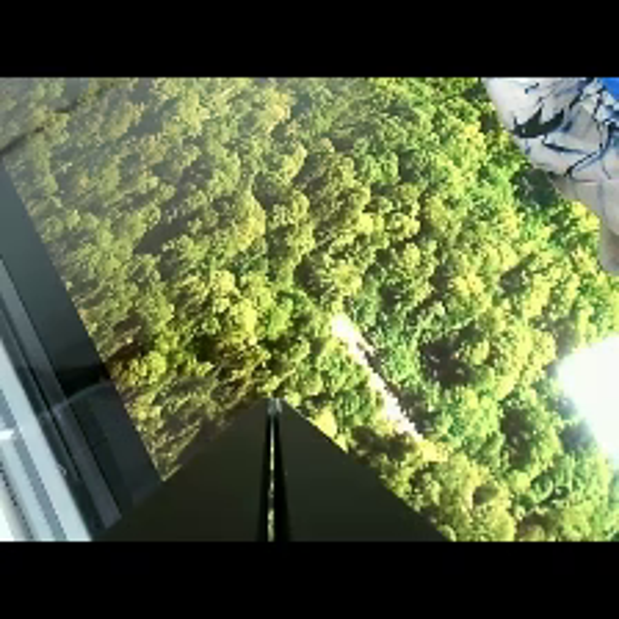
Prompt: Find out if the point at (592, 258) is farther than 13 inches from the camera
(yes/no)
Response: yes

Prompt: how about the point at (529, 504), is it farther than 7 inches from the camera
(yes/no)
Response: yes

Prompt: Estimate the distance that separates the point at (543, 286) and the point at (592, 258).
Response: 1.4 inches

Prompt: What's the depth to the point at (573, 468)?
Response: 15.1 inches

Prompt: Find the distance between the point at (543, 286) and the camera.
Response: 16.2 inches

